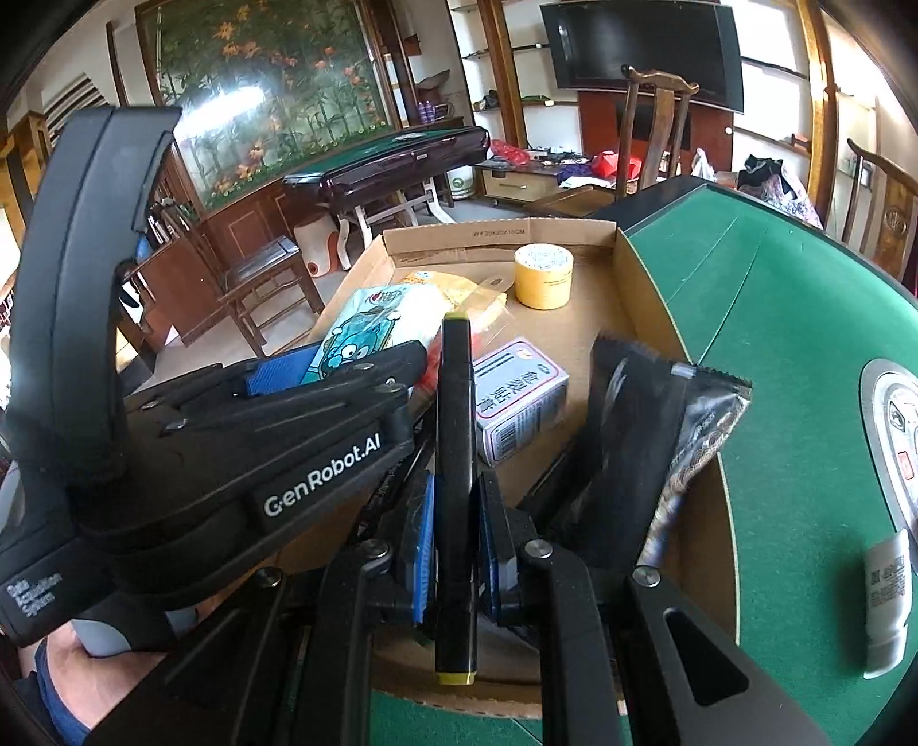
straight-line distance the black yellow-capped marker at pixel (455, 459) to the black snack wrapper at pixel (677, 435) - 8cm
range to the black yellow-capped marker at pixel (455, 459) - 12cm
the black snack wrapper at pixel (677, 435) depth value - 10cm
